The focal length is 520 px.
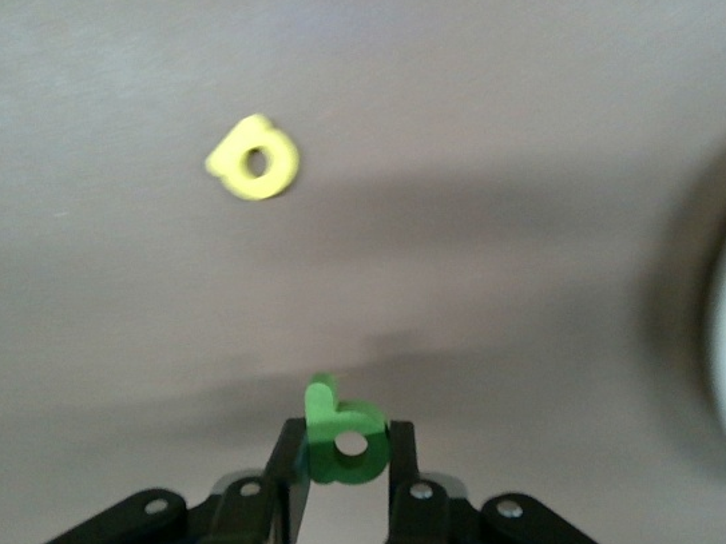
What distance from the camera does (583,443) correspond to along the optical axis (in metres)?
0.23

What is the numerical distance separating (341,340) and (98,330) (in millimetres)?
94

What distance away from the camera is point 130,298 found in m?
0.20

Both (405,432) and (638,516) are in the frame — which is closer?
(405,432)

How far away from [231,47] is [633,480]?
0.819 ft

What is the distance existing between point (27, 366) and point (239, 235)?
99mm

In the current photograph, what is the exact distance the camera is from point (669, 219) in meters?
0.20

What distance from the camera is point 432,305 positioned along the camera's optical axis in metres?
0.21

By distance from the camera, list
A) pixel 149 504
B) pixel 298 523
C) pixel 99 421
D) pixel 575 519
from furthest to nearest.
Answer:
pixel 575 519, pixel 99 421, pixel 298 523, pixel 149 504

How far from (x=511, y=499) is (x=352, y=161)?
0.416ft

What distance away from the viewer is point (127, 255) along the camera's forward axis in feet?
0.65

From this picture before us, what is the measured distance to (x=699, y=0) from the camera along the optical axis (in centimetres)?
18.2

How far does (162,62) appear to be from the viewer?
7.11 inches

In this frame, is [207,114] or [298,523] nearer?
[298,523]

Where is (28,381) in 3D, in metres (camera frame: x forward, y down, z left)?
(0.208, 0.043, 0.131)

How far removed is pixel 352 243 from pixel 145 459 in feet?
0.41

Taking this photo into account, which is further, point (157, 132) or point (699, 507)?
point (699, 507)

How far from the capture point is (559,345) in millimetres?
214

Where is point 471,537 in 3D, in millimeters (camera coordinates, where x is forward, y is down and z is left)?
(108, 56, -23)

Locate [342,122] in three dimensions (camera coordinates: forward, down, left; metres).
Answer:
(0.188, -0.055, 0.007)

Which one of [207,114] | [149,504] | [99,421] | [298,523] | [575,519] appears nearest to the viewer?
[149,504]

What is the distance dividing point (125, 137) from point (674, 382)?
245 mm

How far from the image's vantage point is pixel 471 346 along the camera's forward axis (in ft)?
0.70
